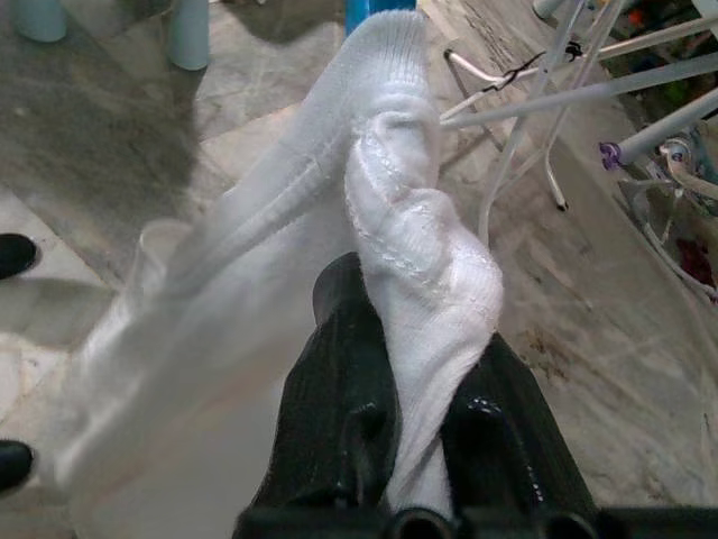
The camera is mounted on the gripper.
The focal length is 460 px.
### What's the camera depth reading for the white knit at (x=414, y=241)?
A) 13.1 cm
B) 27.0 cm
C) 6.3 cm
C

### Tell me the distance from the viewpoint to the spot at (x=159, y=149).
A) 187.3 cm
B) 41.5 cm
C) 88.2 cm
D) 398.0 cm
C

### How far away does the spot at (x=34, y=45) sit from the point where this was shot?
A) 136.7 cm
B) 85.4 cm
B

### Work out how far the spot at (x=27, y=256) is from the camera's viewpoint.
A) 105.3 cm
B) 71.1 cm
B

